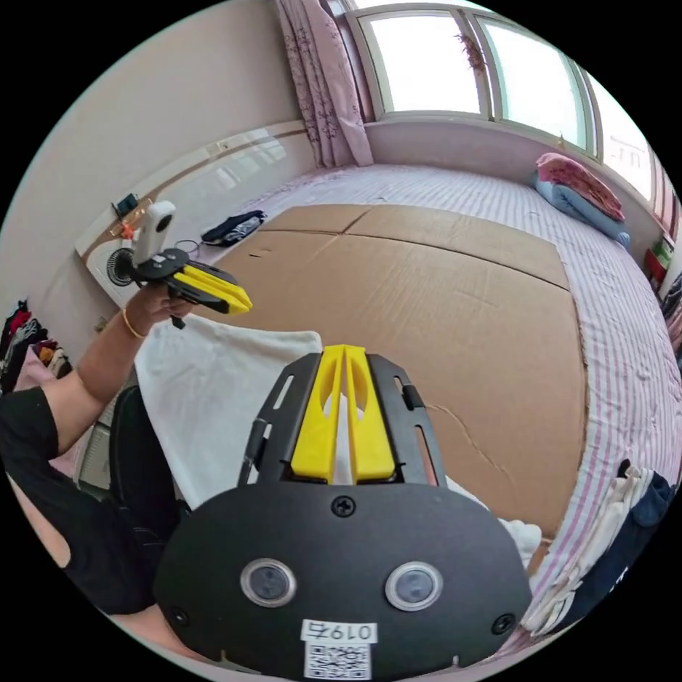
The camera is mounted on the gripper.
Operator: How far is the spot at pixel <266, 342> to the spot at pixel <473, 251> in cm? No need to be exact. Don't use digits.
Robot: fifty-eight centimetres
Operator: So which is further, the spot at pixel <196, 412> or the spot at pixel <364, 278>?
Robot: the spot at pixel <364, 278>
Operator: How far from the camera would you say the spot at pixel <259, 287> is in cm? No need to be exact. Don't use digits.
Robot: fifty-eight centimetres
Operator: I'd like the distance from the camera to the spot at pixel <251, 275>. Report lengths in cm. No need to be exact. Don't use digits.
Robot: sixty-five centimetres
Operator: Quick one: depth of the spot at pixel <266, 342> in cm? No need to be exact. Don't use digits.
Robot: thirty-nine centimetres
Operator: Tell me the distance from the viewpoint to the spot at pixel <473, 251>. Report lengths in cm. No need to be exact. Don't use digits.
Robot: forty-seven centimetres
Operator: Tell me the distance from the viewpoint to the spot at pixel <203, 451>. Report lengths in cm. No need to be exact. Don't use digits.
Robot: thirty centimetres
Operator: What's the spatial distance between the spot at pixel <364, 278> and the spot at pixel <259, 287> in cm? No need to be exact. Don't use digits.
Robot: thirty-two centimetres
